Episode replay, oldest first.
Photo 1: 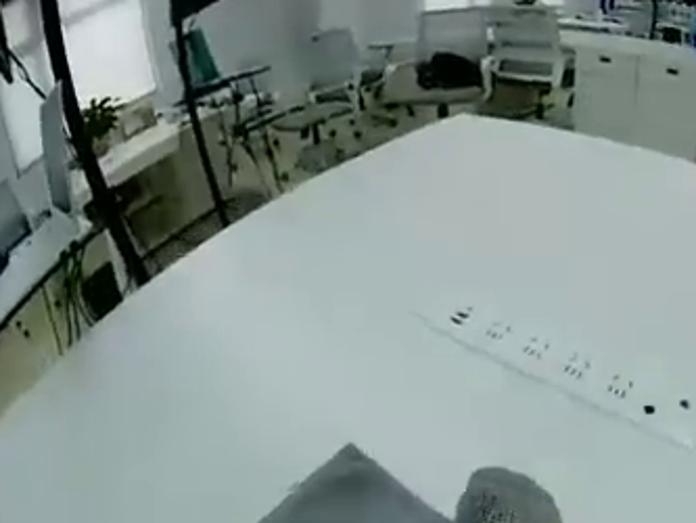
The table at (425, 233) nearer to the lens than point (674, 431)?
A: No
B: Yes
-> A: No
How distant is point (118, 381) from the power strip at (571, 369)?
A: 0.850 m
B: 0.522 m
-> B: 0.522 m
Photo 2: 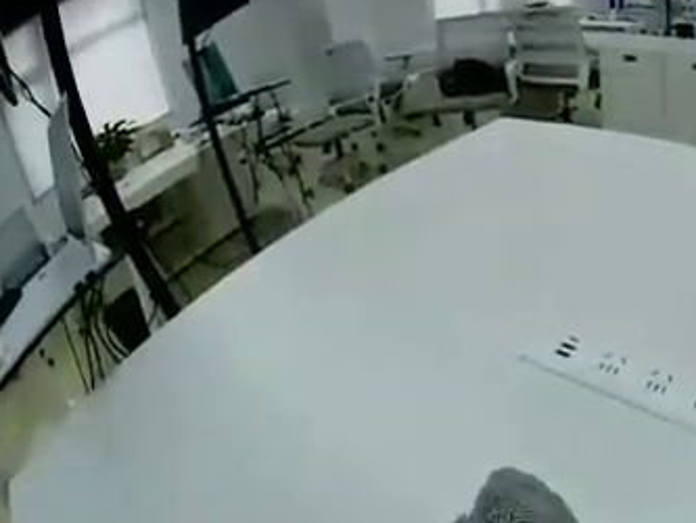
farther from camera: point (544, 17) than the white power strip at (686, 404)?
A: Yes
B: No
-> A: Yes
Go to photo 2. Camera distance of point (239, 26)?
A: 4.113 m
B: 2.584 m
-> A: 4.113 m
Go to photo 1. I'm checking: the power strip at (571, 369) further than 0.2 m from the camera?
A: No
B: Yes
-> B: Yes
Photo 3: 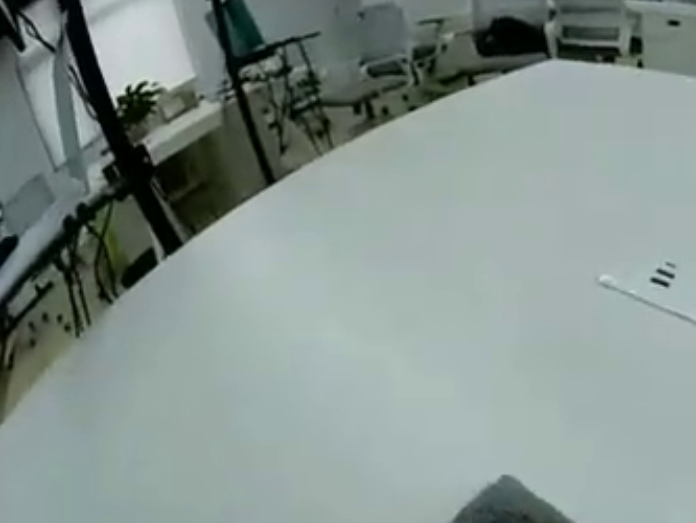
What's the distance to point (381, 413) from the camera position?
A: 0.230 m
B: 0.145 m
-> A: 0.230 m
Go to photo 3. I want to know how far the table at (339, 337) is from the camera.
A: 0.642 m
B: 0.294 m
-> B: 0.294 m
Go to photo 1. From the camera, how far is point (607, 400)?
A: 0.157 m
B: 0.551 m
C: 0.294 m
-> C: 0.294 m
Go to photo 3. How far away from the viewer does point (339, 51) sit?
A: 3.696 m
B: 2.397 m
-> A: 3.696 m
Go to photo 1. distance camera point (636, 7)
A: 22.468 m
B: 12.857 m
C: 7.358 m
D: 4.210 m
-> D: 4.210 m
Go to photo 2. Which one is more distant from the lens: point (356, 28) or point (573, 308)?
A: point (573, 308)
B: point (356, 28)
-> B: point (356, 28)
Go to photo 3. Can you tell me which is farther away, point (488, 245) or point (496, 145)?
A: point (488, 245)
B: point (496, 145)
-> B: point (496, 145)
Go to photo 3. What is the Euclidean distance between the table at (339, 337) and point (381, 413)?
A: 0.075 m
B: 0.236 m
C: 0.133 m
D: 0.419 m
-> A: 0.075 m
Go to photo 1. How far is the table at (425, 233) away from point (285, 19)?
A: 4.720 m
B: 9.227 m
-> A: 4.720 m
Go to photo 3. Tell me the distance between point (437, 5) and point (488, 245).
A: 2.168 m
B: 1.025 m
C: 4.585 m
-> C: 4.585 m
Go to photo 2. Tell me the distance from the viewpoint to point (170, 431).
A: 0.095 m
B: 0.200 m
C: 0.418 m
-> C: 0.418 m
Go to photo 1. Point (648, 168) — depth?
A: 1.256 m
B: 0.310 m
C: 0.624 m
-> C: 0.624 m
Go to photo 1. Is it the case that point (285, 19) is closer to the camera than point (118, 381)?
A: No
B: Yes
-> A: No
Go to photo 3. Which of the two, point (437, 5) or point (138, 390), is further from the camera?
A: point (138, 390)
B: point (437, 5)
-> B: point (437, 5)
